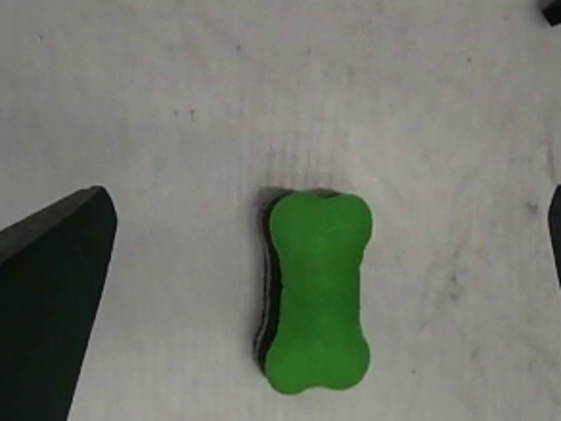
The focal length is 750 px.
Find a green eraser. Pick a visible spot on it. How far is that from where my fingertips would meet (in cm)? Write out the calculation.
Where the fingertips would meet: at (327, 203), depth ≈ 14.9 cm
Green eraser: at (318, 230), depth ≈ 26.8 cm
Ahead = object depth − fingertip depth = 26.8 − 14.9 = 11.9 cm
Right of the fingertips ≈ -0.5 cm
Down from the fingertips ≈ 2.3 cm
Straight-line distance = √(ahead² + right² + down²) = √(11.9² + (-0.5)² + 2.3²) = 12.1 cm
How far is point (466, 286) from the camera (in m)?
0.309
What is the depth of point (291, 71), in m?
0.284
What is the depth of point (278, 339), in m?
0.265
